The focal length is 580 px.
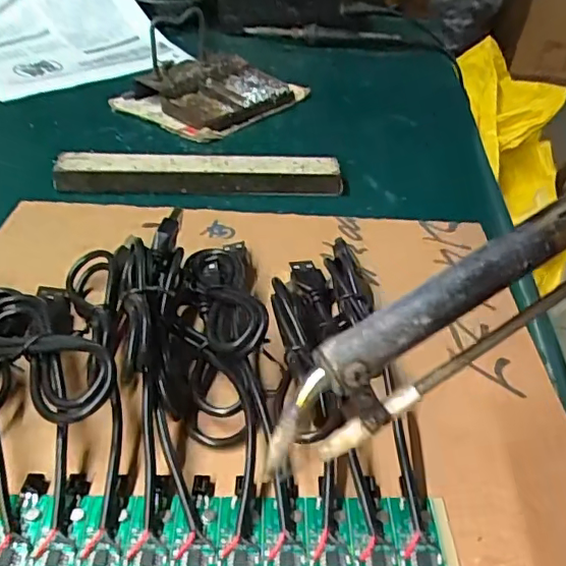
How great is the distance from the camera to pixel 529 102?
2.886 ft

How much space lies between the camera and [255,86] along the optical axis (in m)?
0.558

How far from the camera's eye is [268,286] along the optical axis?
0.909 feet

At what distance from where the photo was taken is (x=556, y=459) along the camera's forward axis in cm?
20.2

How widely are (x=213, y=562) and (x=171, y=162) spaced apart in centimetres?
29.7

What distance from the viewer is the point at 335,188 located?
1.352ft

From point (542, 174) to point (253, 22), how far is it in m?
0.504

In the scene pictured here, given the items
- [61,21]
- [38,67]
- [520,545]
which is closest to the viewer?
[520,545]

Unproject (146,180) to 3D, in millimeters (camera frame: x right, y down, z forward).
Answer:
(-95, -71, 401)

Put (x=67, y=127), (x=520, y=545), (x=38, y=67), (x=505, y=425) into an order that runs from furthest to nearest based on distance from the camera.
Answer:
(x=38, y=67) → (x=67, y=127) → (x=505, y=425) → (x=520, y=545)

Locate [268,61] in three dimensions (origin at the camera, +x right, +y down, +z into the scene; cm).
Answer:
(-1.7, -24.9, 65.0)

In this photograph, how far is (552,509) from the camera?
0.188 metres

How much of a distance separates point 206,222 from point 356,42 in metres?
0.465

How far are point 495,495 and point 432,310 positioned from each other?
8.6cm

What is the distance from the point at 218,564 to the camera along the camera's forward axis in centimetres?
16.7

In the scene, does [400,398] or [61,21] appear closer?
[400,398]

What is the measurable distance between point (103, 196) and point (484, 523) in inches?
12.78

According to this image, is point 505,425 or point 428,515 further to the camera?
point 505,425

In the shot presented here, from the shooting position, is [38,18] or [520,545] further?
[38,18]

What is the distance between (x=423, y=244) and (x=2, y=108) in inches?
16.18

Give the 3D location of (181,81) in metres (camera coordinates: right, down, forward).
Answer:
(-0.093, -0.185, 0.530)

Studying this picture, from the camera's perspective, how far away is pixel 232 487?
0.187 m

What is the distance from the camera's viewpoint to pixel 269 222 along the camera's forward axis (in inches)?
12.53
